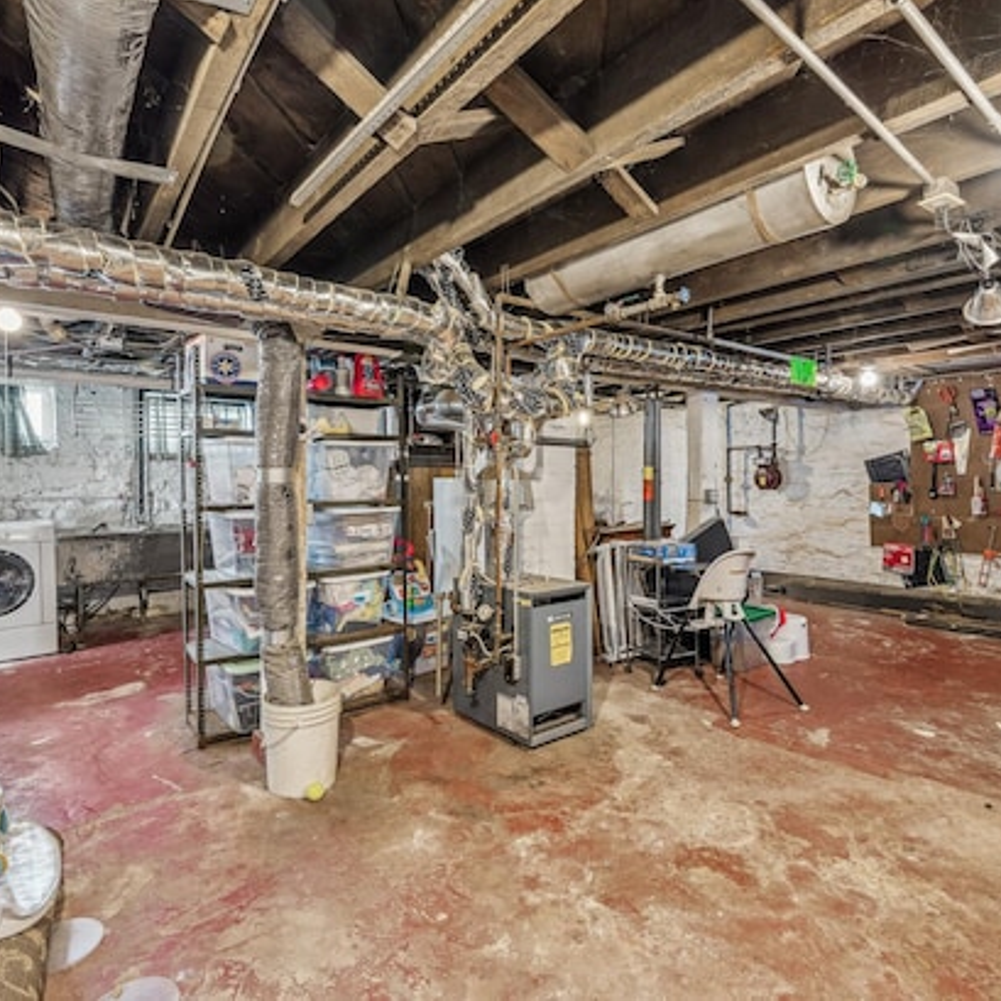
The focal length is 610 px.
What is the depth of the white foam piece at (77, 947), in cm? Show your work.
Edges: (51, 939), (103, 939)
Physical span ≈ 16.0 cm
Span in the image = 103 - 51 = 52 px
Depth = focal length * physical span / span in the image = 610 * 16.0 / 52 = 187.7 cm
